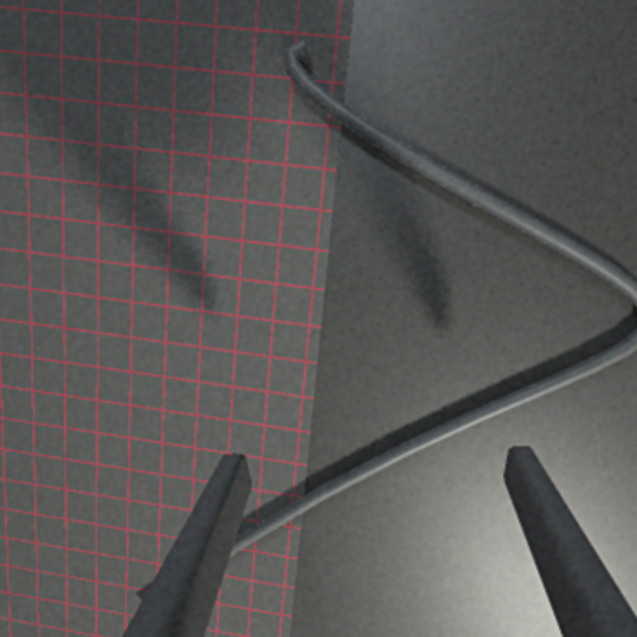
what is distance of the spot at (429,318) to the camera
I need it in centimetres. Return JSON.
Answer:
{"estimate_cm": 15.6}
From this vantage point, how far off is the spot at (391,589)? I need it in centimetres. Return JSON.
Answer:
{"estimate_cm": 17.0}
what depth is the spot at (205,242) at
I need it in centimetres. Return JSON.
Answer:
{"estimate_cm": 17.5}
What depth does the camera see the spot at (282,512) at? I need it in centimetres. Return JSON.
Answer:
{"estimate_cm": 17.3}
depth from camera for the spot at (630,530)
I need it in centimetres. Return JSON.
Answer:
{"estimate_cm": 14.3}
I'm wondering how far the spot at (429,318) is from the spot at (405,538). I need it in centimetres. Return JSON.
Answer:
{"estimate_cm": 10.2}
